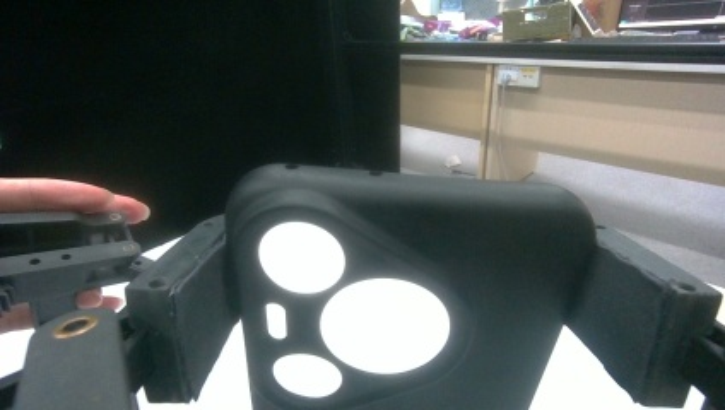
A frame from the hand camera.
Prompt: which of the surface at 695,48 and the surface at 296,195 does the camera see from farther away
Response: surface at 695,48

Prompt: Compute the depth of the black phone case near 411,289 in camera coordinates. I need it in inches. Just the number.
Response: 3.1

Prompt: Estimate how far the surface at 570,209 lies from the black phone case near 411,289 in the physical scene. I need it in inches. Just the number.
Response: 1.5

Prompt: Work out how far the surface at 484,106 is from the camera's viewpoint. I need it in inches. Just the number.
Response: 64.6

